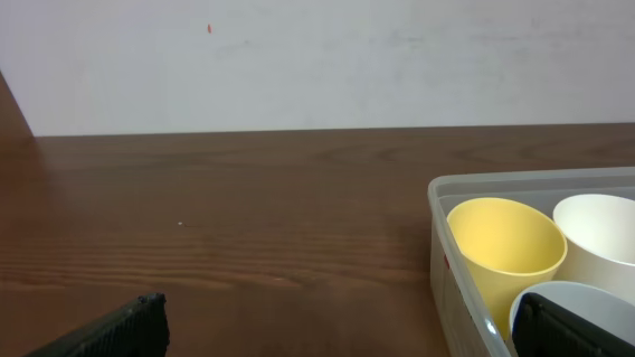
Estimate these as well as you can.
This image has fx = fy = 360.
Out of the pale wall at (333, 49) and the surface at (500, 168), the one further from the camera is the pale wall at (333, 49).
